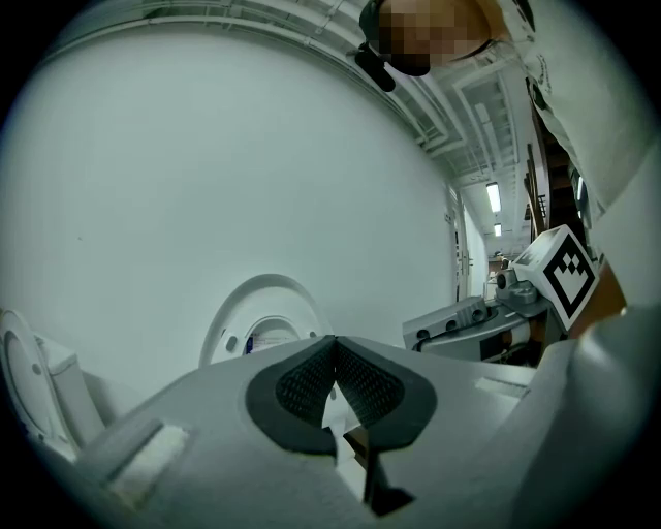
Let me know the depth of the spot at pixel (371, 201).
1. 79 cm 2. 41 cm
1
how far is it the spot at pixel (452, 236) to the lid at (262, 320)
1. 217 cm 2. 976 cm 3. 460 cm 4. 2072 cm
1
What's the range from the camera to the lid at (262, 320)?
1. 22 cm 2. 65 cm 3. 38 cm
3
Which sits closer to the camera, the spot at pixel (200, 198) or the spot at pixel (392, 172), in this frame?
1. the spot at pixel (392, 172) 2. the spot at pixel (200, 198)
2
So how much further back is the spot at pixel (469, 219) than the spot at pixel (452, 236), then?
1. 141 cm 2. 72 cm
2
Camera-wise, the spot at pixel (248, 336) or the spot at pixel (217, 189), which is closer?
1. the spot at pixel (217, 189) 2. the spot at pixel (248, 336)
2
